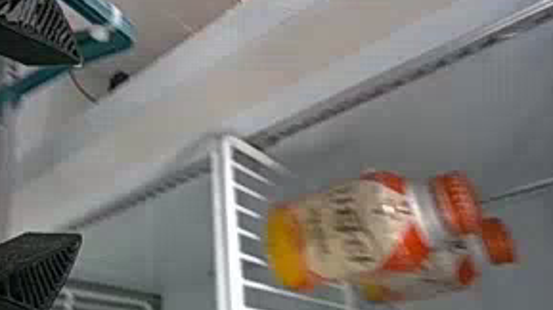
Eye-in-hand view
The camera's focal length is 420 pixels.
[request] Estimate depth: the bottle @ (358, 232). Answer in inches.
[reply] Looks like 9.8 inches.
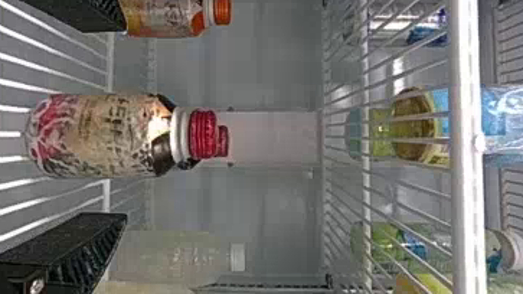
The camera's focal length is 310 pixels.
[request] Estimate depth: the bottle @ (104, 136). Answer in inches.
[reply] Looks like 8.4 inches.
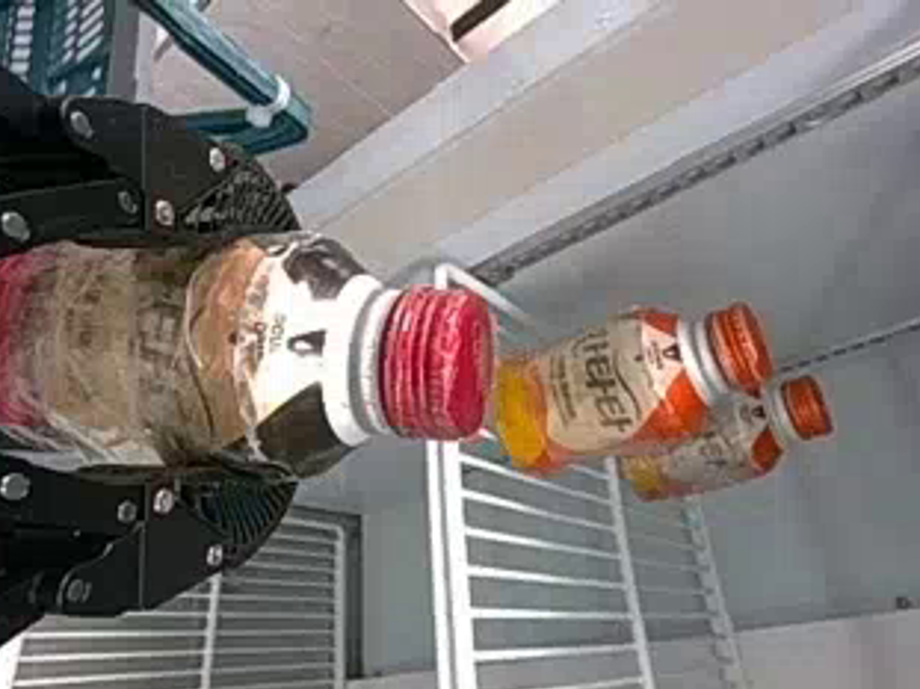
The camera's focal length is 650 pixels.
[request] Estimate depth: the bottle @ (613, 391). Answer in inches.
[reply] Looks like 11.4 inches.
